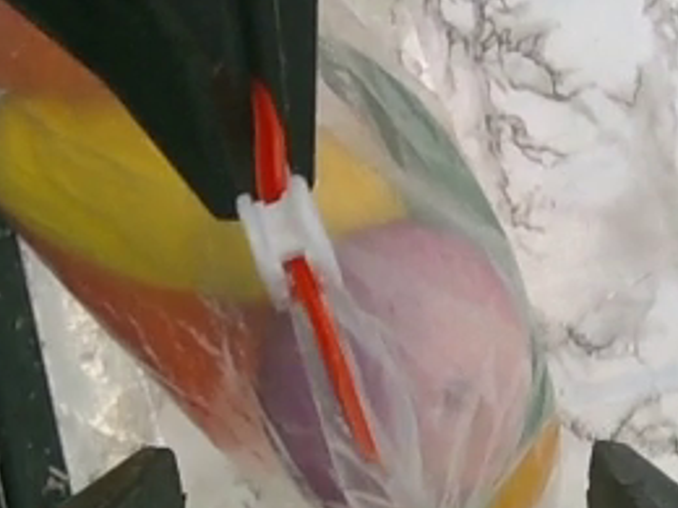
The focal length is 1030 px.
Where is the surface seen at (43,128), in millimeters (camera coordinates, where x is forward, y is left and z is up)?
(262, 73, 30)

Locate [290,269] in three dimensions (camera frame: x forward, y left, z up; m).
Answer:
(0.167, 0.008, -0.003)

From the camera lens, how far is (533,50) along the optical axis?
16.53 inches

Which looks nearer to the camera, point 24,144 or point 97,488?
point 97,488

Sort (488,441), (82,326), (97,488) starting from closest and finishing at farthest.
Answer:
1. (97,488)
2. (488,441)
3. (82,326)

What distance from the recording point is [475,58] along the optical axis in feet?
1.379

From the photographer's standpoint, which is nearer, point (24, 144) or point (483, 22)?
point (24, 144)

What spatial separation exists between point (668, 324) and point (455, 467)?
0.175 metres

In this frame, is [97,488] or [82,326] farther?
[82,326]

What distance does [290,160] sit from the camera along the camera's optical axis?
15.9 cm

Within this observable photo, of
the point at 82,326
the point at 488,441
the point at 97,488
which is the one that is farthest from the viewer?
the point at 82,326

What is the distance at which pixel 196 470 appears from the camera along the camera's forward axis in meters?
0.390

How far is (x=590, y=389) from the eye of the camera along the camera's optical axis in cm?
38.9

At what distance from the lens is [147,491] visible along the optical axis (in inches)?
4.95

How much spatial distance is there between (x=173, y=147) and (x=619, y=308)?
10.82 inches

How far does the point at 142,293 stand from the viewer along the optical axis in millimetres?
270

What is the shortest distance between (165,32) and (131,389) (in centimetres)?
28.0

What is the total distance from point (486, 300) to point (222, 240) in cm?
6.8

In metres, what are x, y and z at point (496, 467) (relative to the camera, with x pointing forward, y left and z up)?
(0.265, -0.042, -0.056)

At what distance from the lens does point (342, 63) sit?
0.295m

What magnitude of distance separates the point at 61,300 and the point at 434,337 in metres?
0.205

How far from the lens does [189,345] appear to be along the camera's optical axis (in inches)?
10.61
